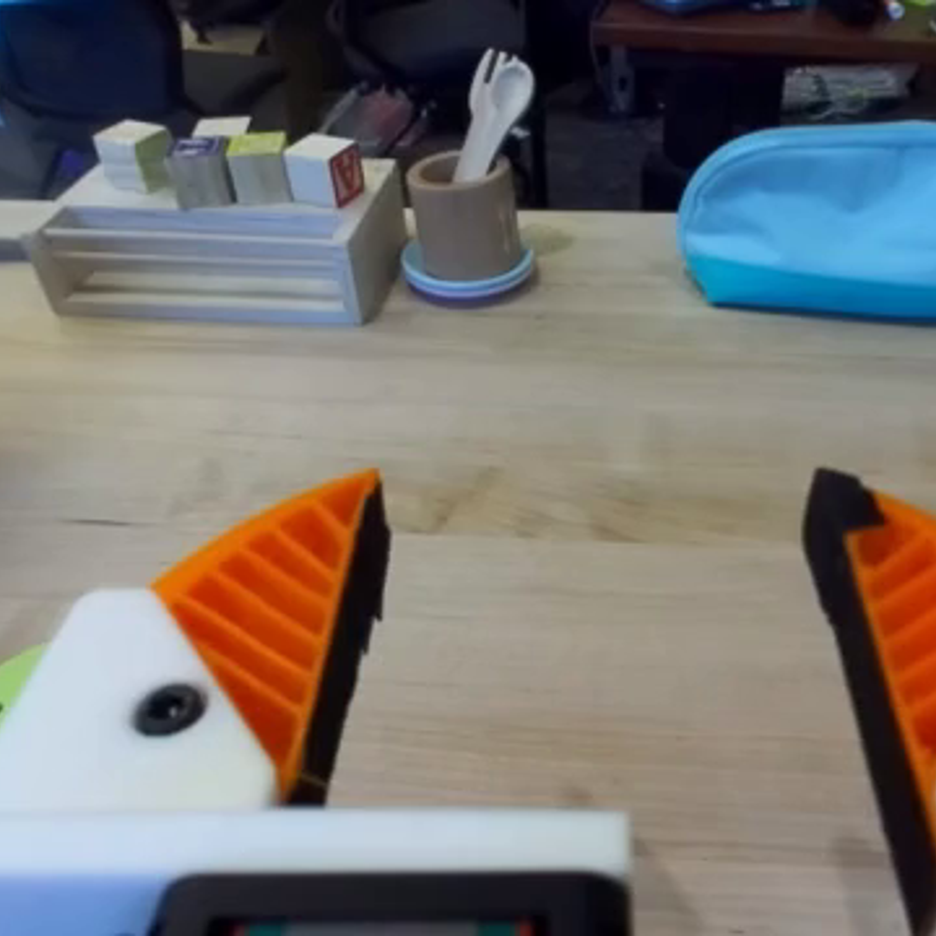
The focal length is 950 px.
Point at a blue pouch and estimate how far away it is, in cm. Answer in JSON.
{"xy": [932, 222], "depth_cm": 50.3}
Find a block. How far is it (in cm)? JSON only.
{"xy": [321, 159], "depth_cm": 51.6}
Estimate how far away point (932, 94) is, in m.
2.782
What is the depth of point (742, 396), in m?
0.479
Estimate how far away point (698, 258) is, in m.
0.538
